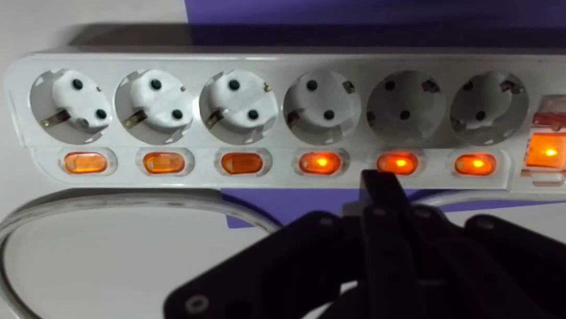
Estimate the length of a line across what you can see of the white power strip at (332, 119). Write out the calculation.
Physical size ≈ 26.3 cm
Opposite edges: (13, 115), (532, 122)
Apparent size = √((532 - 13)² + (122 - 115)²) = 519 px
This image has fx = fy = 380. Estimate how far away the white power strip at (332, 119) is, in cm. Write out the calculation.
Distance from the camera = focal length × physical size / apparent size = 380 × 26.3 / 519 = 19.3 cm
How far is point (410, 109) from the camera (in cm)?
21.0
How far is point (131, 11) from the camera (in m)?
0.212
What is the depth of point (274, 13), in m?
0.211
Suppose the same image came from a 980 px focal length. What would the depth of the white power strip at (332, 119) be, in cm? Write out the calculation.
Distance from the camera = focal length × physical size / apparent size = 980 × 26.3 / 519 = 49.7 cm
